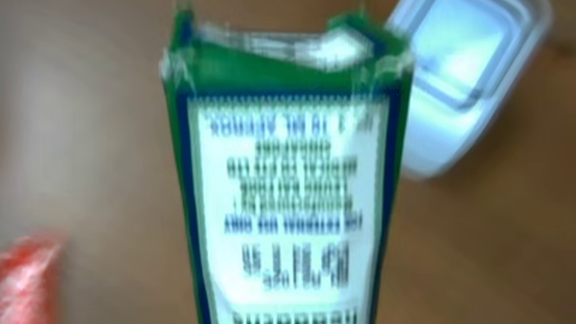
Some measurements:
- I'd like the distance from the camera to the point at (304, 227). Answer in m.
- About 0.058 meters.
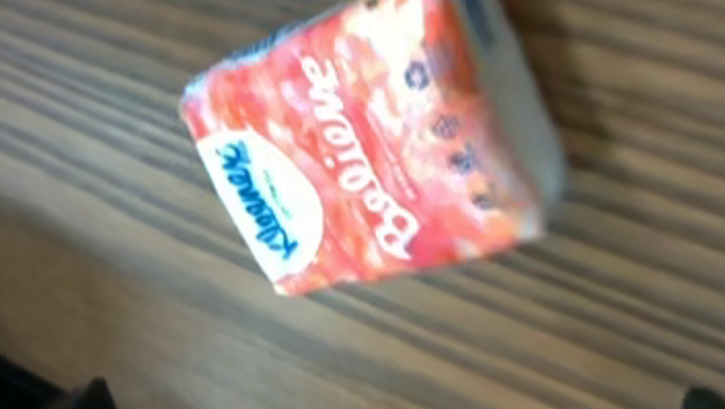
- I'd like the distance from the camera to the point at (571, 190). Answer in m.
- About 0.144 meters.
